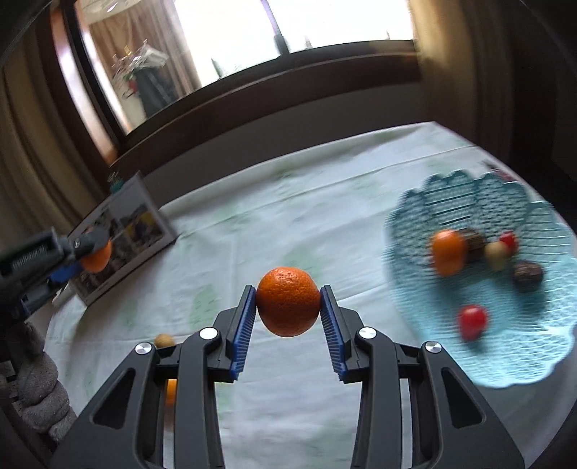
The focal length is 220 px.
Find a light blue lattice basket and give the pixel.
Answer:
[505, 361]

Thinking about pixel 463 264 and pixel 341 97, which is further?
pixel 341 97

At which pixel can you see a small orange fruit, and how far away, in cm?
[448, 251], 15.2 cm

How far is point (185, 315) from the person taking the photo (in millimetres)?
240

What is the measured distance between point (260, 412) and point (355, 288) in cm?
14.3

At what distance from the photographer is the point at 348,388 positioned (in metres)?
0.14

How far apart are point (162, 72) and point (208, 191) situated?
5.992 ft

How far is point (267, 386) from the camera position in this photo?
6.23 inches

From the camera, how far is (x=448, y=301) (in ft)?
0.50

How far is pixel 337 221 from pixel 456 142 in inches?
12.74

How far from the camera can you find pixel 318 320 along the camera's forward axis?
18.9 centimetres

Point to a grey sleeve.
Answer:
(40,393)

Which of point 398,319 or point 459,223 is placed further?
point 459,223

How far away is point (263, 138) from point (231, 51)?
1326mm

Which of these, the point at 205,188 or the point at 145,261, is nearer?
the point at 145,261

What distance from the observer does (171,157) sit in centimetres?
64.1

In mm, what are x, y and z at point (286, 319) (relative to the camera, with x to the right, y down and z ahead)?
(0, 42, 109)

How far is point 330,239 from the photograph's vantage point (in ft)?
0.83

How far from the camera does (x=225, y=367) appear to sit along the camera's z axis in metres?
0.06

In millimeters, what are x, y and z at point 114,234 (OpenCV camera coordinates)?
(-317, -4, 319)
